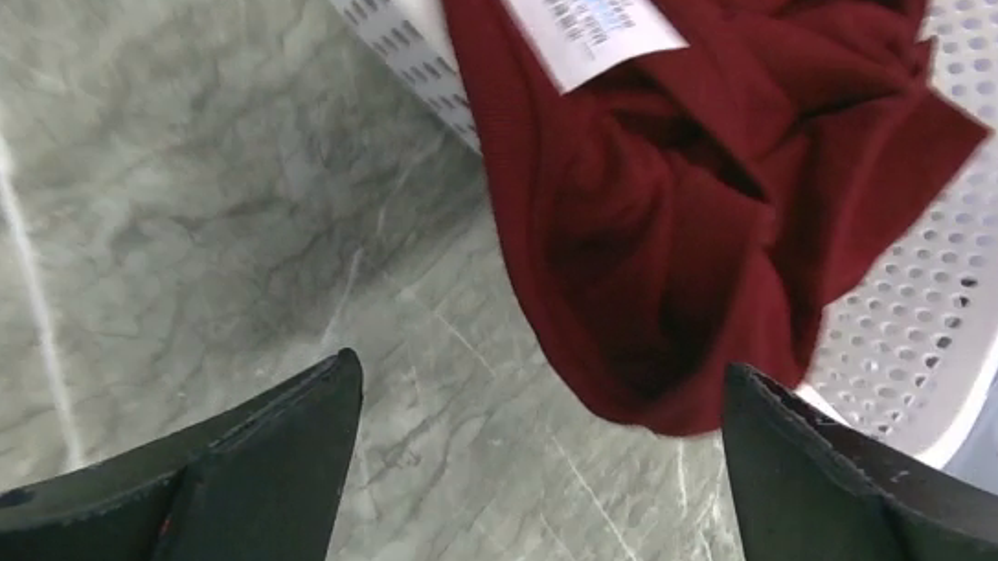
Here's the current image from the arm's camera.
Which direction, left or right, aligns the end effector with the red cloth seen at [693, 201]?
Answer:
right
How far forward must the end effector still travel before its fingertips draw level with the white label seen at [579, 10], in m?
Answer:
about 0.066m
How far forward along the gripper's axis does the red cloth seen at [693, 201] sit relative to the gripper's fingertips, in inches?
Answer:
about 1.8in
